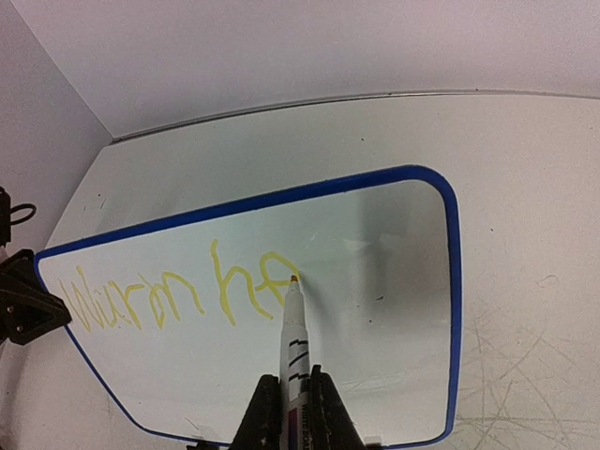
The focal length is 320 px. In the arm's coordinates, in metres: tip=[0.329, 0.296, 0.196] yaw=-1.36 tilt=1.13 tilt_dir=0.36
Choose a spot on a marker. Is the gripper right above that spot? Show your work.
Marker: pixel (294, 367)
Spot straight below the gripper: (353, 407)
Offset right in the picture ≈ 0.001 m
Offset up in the picture ≈ 0.005 m
Picture right, in the arm's axes = (cos(yaw), sin(yaw)) = (cos(-1.36), sin(-1.36)) = (0.209, -0.978)
Picture up, in the arm's axes = (-sin(yaw), cos(yaw)) = (0.978, 0.209)
Move = offset right * picture right + offset up * picture up = 0.001 * (0.209, -0.978) + 0.005 * (0.978, 0.209) = (0.005, 0.000) m
Goal = tip + move = (0.329, 0.296) + (0.005, 0.000) = (0.334, 0.296) m
Distance to move = sqrt(0.005^2 + 0.000^2) = 0.005 m
Lined up (within 0.02 m)? 0.005 < 0.02, so yes
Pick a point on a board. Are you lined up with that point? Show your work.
Board: pixel (173, 299)
Spot straight below the gripper: (353, 407)
Offset right in the picture ≈ -0.093 m
Offset up in the picture ≈ 0.060 m
Picture right, in the arm's axes = (cos(yaw), sin(yaw)) = (cos(-1.36), sin(-1.36)) = (0.209, -0.978)
Picture up, in the arm's axes = (-sin(yaw), cos(yaw)) = (0.978, 0.209)
Move = offset right * picture right + offset up * picture up = -0.093 * (0.209, -0.978) + 0.060 * (0.978, 0.209) = (0.039, 0.103) m
Goal = tip + move = (0.329, 0.296) + (0.039, 0.103) = (0.368, 0.399) m
Distance to move = sqrt(0.039^2 + 0.103^2) = 0.110 m
Lined up (within 0.02 m)? 0.110 >= 0.02, so no
